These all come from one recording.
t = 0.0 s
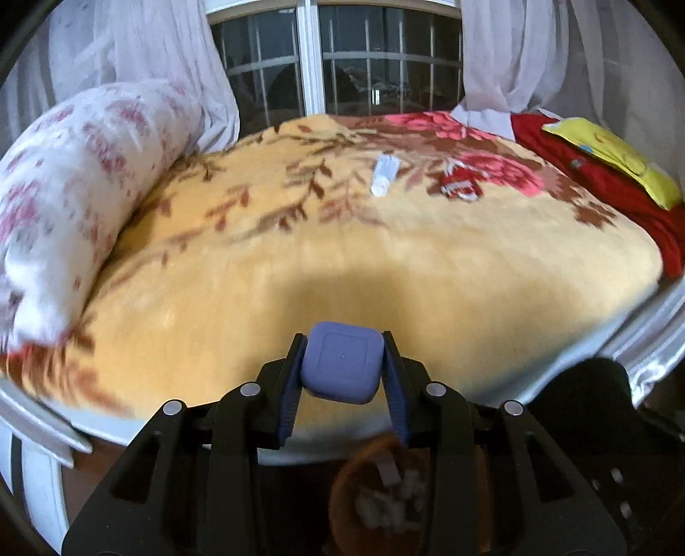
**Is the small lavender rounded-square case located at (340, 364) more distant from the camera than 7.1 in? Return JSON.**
{"estimate": false}

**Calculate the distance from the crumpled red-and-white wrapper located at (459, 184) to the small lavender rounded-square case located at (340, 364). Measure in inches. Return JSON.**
{"estimate_in": 12.6}

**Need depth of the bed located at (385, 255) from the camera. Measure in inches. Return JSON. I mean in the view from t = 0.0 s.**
{"estimate_in": 8.1}

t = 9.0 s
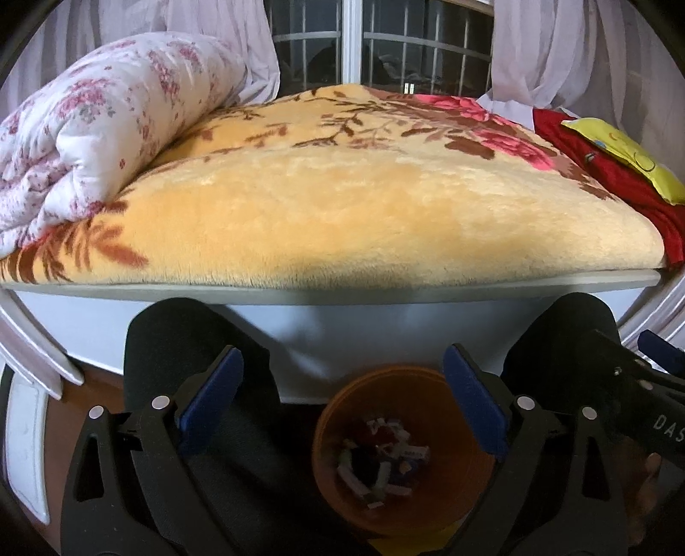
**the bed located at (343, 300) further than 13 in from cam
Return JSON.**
{"estimate": false}

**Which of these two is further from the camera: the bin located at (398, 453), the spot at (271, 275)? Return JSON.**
{"estimate": "bin located at (398, 453)"}

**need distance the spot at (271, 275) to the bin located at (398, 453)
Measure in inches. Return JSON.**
{"estimate_in": 18.0}

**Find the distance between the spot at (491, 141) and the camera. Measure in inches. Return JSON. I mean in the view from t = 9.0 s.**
{"estimate_in": 16.1}

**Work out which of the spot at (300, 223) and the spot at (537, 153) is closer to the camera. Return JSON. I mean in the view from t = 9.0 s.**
{"estimate": "spot at (300, 223)"}

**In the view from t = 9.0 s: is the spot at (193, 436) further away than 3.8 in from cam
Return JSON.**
{"estimate": false}

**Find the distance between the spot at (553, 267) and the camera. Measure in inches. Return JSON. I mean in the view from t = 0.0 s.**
{"estimate_in": 7.3}

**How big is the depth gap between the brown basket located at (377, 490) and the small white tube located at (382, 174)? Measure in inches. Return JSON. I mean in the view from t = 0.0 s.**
{"estimate_in": 2.1}

